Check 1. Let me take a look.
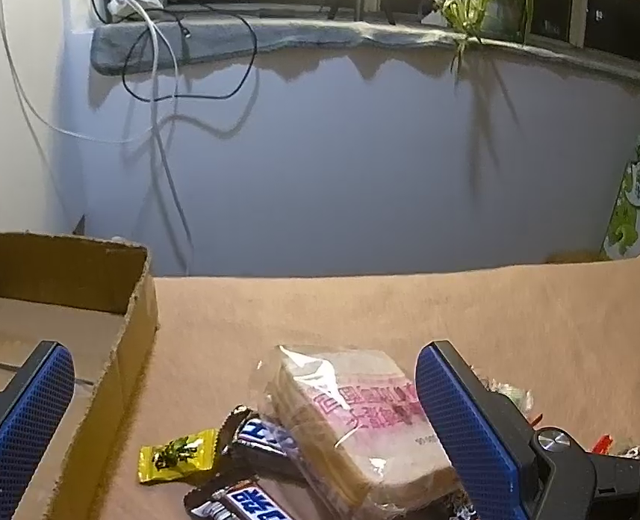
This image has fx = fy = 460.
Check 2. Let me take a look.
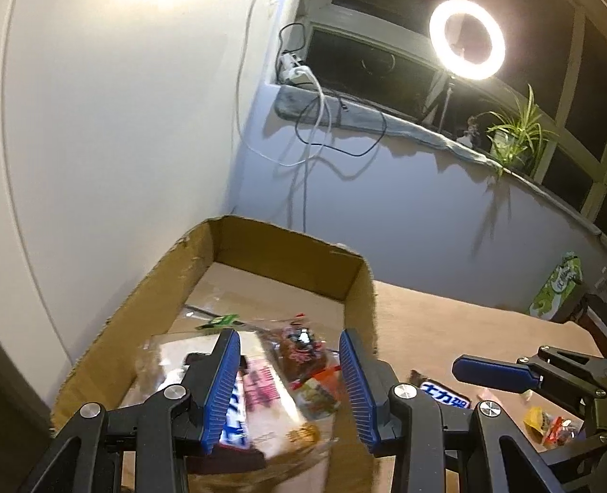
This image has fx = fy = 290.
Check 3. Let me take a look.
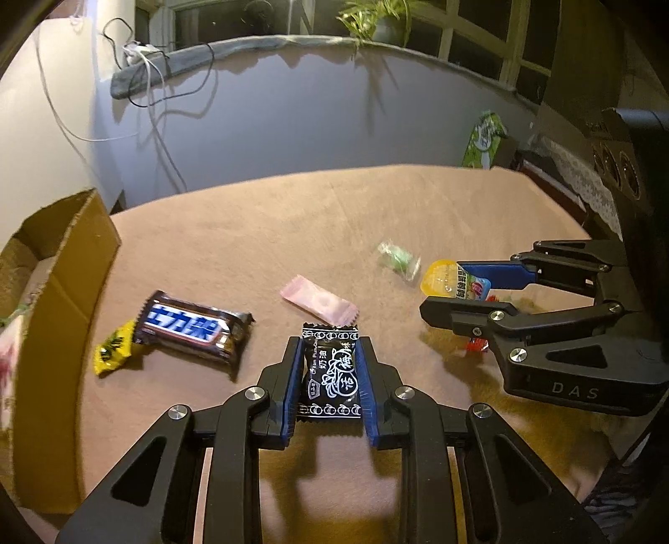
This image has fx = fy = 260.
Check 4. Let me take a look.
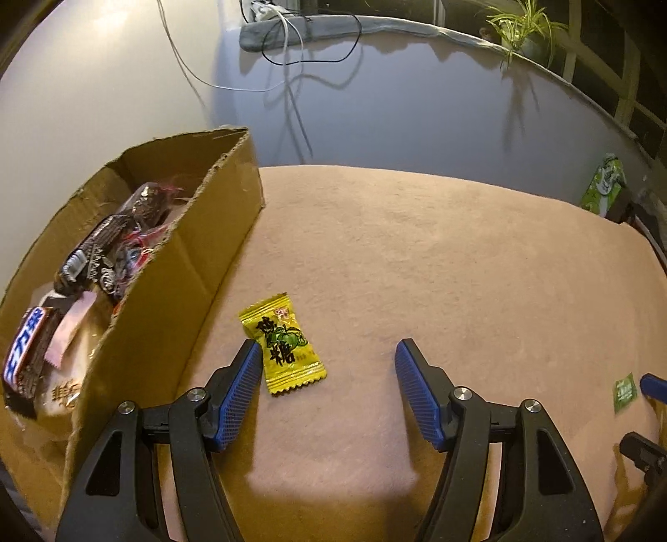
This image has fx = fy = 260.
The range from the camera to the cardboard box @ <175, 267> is 3.8 in.
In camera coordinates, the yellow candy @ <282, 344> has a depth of 4.6 in.
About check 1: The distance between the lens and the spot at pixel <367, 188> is 31.6 in.
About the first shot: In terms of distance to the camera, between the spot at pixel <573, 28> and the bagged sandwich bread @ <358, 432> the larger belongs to the spot at pixel <573, 28>.
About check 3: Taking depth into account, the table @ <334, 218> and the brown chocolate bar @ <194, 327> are 5.9 in apart.
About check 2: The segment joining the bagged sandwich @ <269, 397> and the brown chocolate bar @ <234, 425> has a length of 1.9 in.
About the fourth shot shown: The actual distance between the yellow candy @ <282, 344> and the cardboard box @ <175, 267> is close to 2.4 in.
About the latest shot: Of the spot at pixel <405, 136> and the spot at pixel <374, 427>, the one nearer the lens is the spot at pixel <374, 427>.
